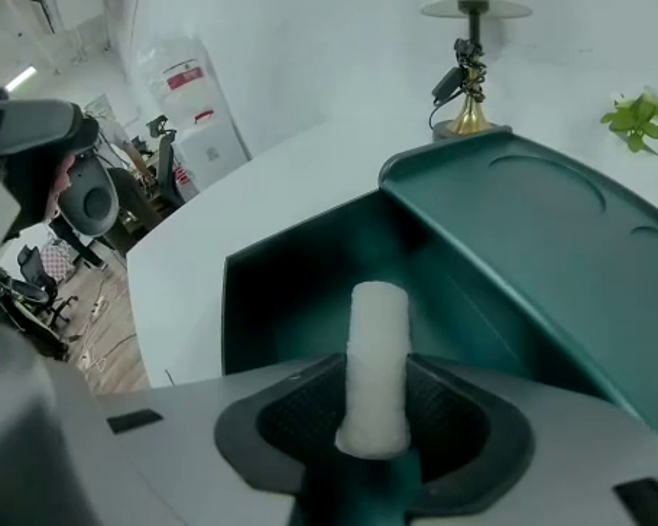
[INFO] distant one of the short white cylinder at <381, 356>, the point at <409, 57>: The point at <409, 57>.
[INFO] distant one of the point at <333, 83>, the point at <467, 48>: The point at <333, 83>.
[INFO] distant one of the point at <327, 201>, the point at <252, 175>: The point at <252, 175>.
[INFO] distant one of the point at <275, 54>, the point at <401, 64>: The point at <275, 54>.
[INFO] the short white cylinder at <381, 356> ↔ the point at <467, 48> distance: 393 millimetres.
